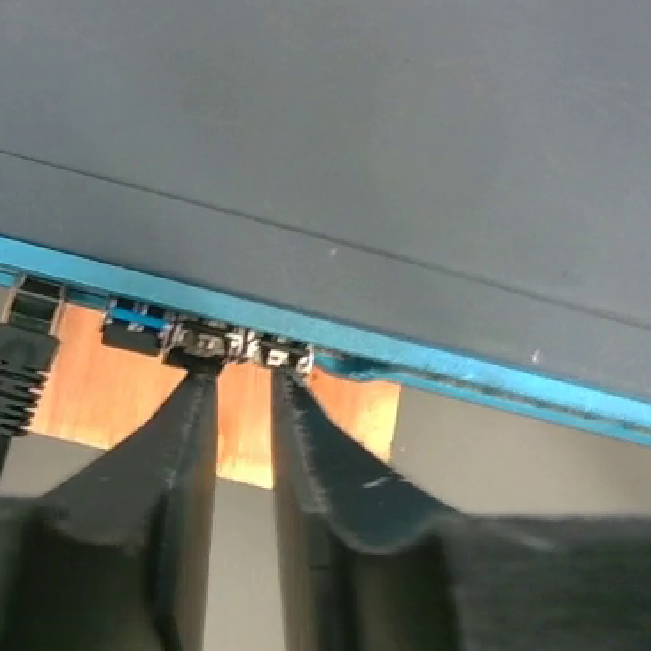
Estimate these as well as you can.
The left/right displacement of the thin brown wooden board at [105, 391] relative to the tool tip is 8 centimeters to the left.
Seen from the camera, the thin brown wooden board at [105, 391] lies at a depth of 41 centimeters.
